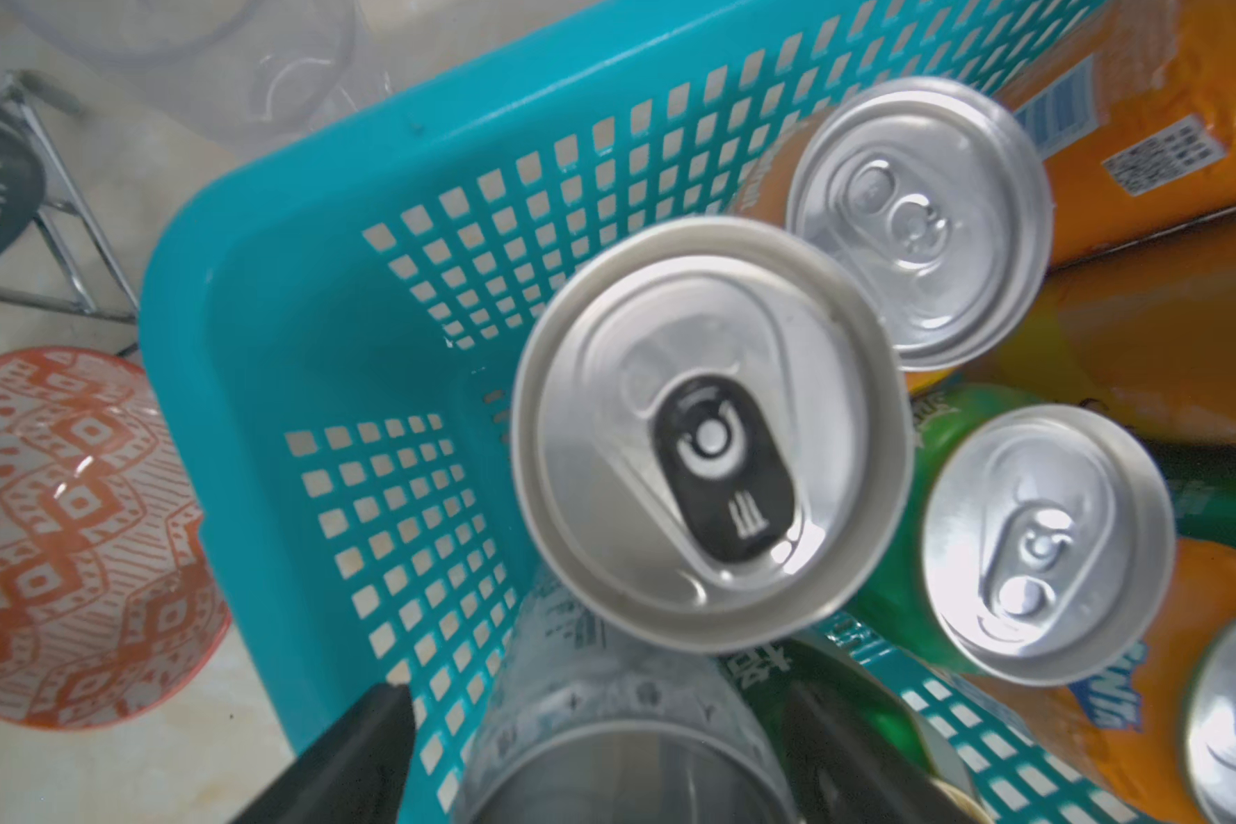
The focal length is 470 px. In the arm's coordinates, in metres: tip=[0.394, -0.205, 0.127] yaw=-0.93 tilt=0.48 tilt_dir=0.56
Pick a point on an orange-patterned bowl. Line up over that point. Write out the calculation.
Orange-patterned bowl: at (46, 530)
Going straight down, the gripper lands at: (585, 683)
Offset right in the image ~ -0.204 m
Offset up in the image ~ 0.016 m
Image right, in the arm's axes = (cos(yaw), sin(yaw)) = (cos(-0.93), sin(-0.93)) = (0.598, -0.802)
Image up, in the arm's axes = (-sin(yaw), cos(yaw)) = (0.802, 0.598)
Move = offset right * image right + offset up * image up = -0.204 * (0.598, -0.802) + 0.016 * (0.802, 0.598) = (-0.109, 0.173) m
New position = tip + move = (0.394, -0.205) + (-0.109, 0.173) = (0.285, -0.032) m
Distance to move = sqrt((-0.109)**2 + 0.173**2) = 0.204 m
Lined up before the move (within 0.02 m)? 0.204 >= 0.02, so no
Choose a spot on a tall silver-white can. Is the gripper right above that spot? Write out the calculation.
Tall silver-white can: at (711, 424)
Going straight down, the gripper lands at: (585, 683)
Offset right in the image ~ 0.015 m
Offset up in the image ~ 0.051 m
Image right, in the arm's axes = (cos(yaw), sin(yaw)) = (cos(-0.93), sin(-0.93)) = (0.598, -0.802)
Image up, in the arm's axes = (-sin(yaw), cos(yaw)) = (0.802, 0.598)
Move = offset right * image right + offset up * image up = 0.015 * (0.598, -0.802) + 0.051 * (0.802, 0.598) = (0.050, 0.018) m
New position = tip + move = (0.394, -0.205) + (0.050, 0.018) = (0.444, -0.187) m
Distance to move = sqrt(0.050**2 + 0.018**2) = 0.053 m
Lined up (within 0.02 m)? 0.053 >= 0.02, so no
